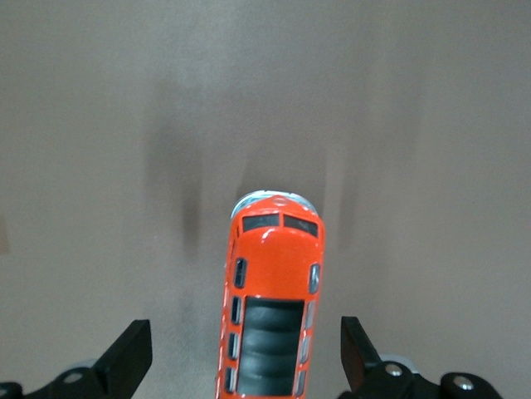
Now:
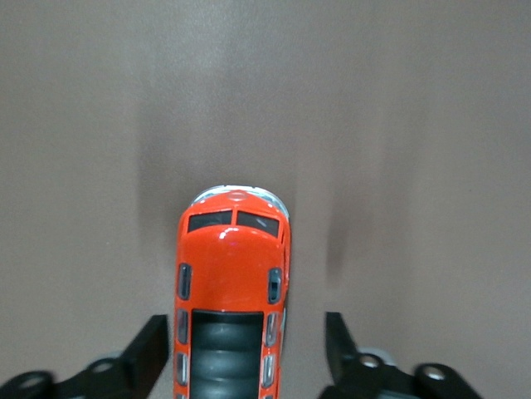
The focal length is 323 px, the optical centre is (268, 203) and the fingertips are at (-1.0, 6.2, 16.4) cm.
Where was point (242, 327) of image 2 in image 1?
[286, 312]
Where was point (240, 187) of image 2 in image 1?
[278, 192]
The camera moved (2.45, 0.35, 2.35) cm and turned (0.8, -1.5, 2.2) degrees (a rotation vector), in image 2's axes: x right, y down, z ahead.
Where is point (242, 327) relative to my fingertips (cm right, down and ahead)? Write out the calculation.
In image 1: (286, 312)
Lens distortion: small
Corrected for the turn = (286, 312) rotated by (-0.8, 1.5, -2.2) degrees = (299, 316)
Disparity in x = 299 - 242 = 57 px
Pixels from centre = 299 - 268 = 31 px
Depth = (focal length × move right - pixels from centre × move ahead) / disparity = (323 × 2.45 - 31 × 2.35) / 57 = (791.35 - 72.85) / 57 = 718.5 / 57 = 12.6 cm
Right of the camera = (x - centre x) × depth / focal length = (242 - 268) × 12.6 / 323 = -1.0 cm
Down from the camera = (y - centre y) × depth / focal length = (327 - 203) × 12.6 / 323 = 4.8 cm
Offset = (right, down, depth) - fingertips = (-1.0, 4.8, 12.6) - (-1.0, 6.2, 16.4) = (0.0, -1.4, -3.8) cm
Between the fingers? maybe
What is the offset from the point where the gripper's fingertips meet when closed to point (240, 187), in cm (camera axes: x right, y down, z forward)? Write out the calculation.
In image 1: (278, 192)
Lens distortion: small
Corrected for the turn = (278, 192) rotated by (-0.8, 1.5, -2.2) degrees = (286, 196)
Disparity in x = 286 - 240 = 46 px
Pixels from centre = 286 - 268 = 18 px
Depth = (focal length × move right - pixels from centre × move ahead) / disparity = (323 × 2.45 - 18 × 2.35) / 46 = (791.35 - 42.3) / 46 = 749.05 / 46 = 16.3 cm
Right of the camera = (x - centre x) × depth / focal length = (240 - 268) × 16.3 / 323 = -1.4 cm
Down from the camera = (y - centre y) × depth / focal length = (187 - 203) × 16.3 / 323 = -0.8 cm
Offset = (right, down, depth) - fingertips = (-1.4, -0.8, 16.3) - (-1.0, 6.2, 16.4) = (-0.4, -7.0, -0.1) cm
Between the fingers? no
